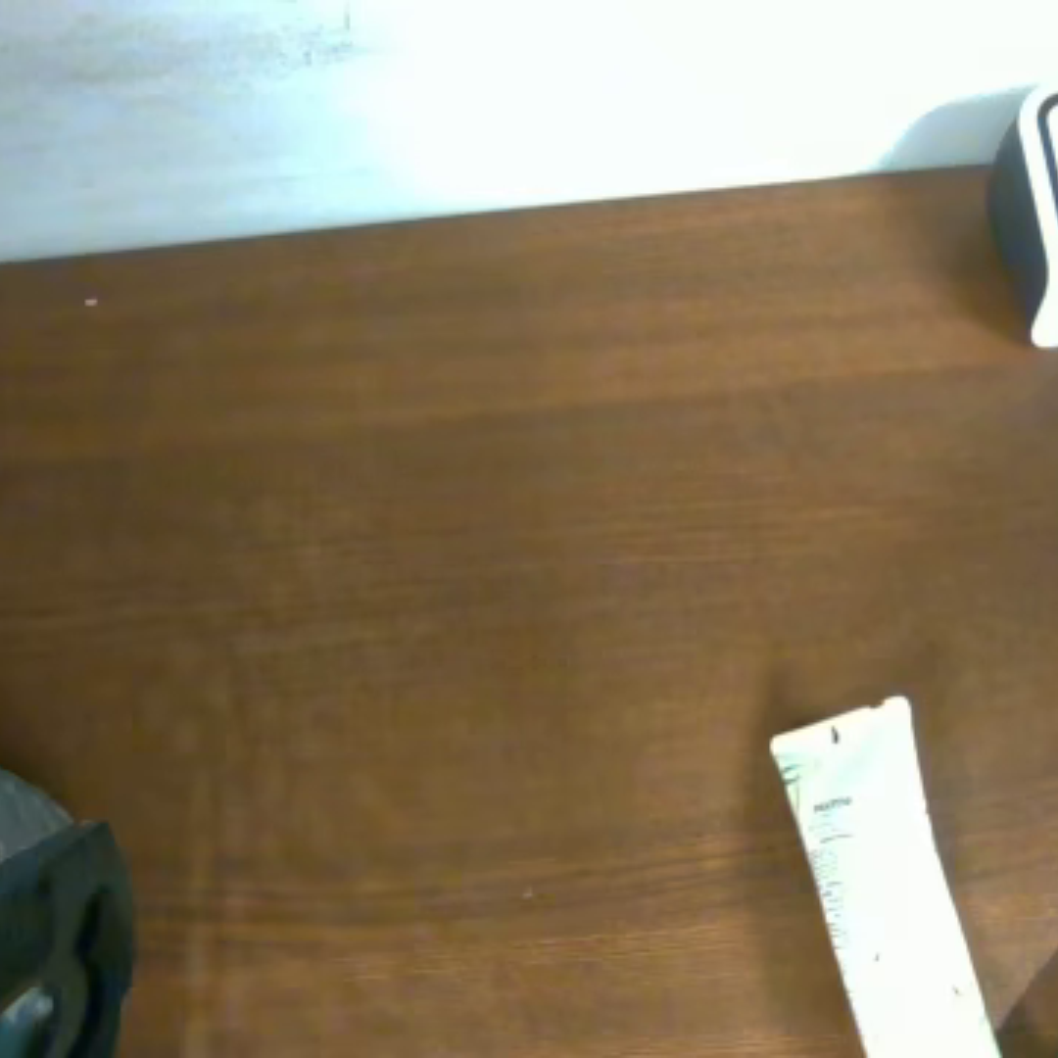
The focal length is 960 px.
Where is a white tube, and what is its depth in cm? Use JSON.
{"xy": [847, 759], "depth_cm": 44.0}
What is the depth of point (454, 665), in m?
0.49
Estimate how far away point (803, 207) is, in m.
0.61
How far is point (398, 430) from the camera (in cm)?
55.4
